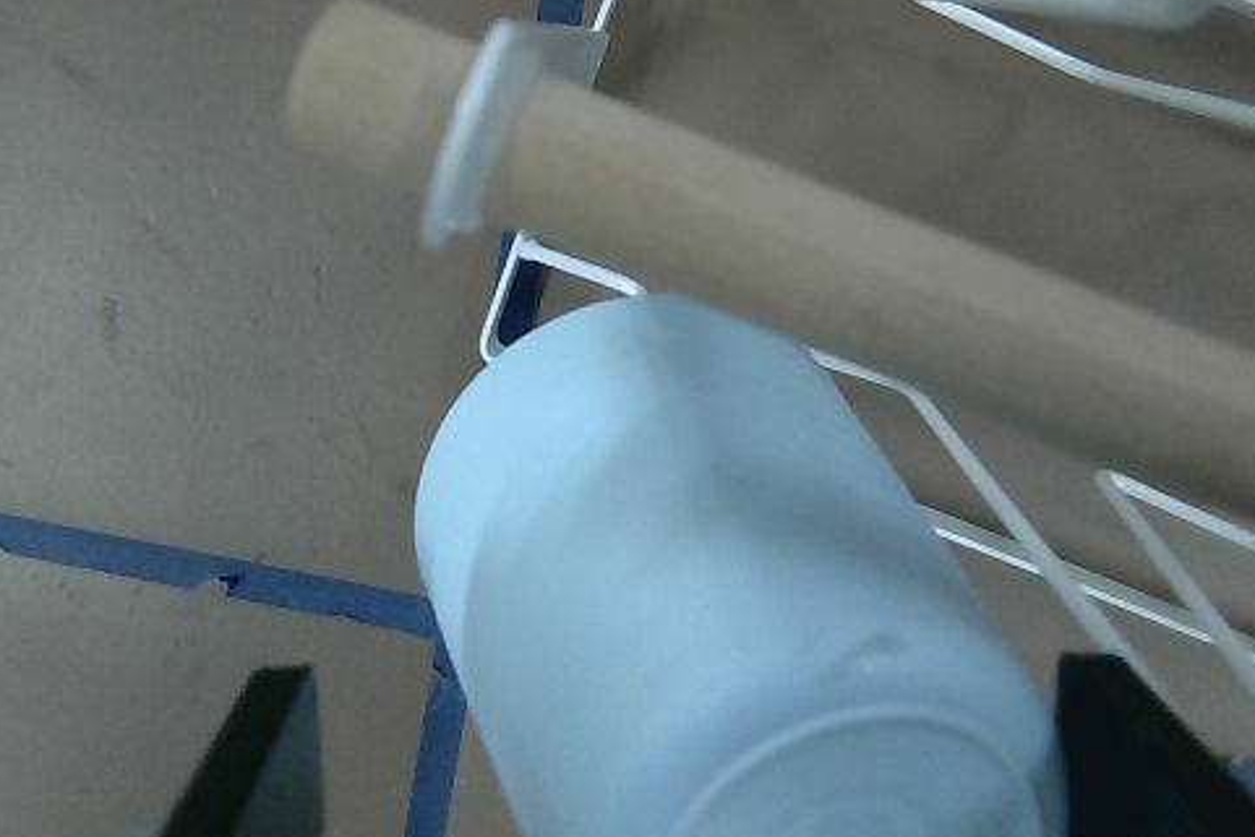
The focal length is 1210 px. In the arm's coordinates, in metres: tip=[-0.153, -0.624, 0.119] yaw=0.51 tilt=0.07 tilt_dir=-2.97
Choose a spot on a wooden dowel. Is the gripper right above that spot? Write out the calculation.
Wooden dowel: at (922, 275)
Going straight down, the gripper lands at: (678, 686)
Offset right in the image ~ 0.020 m
Offset up in the image ~ 0.061 m
Image right, in the arm's axes = (cos(yaw), sin(yaw)) = (cos(0.51), sin(0.51)) = (0.873, 0.488)
Image up, in the arm's axes = (-sin(yaw), cos(yaw)) = (-0.488, 0.873)
Move = offset right * image right + offset up * image up = 0.020 * (0.873, 0.488) + 0.061 * (-0.488, 0.873) = (-0.012, 0.063) m
Goal = tip + move = (-0.153, -0.624) + (-0.012, 0.063) = (-0.165, -0.561) m
Length of the move = sqrt((-0.012)**2 + 0.063**2) = 0.064 m
Lined up (within 0.02 m)? 0.064 >= 0.02, so no
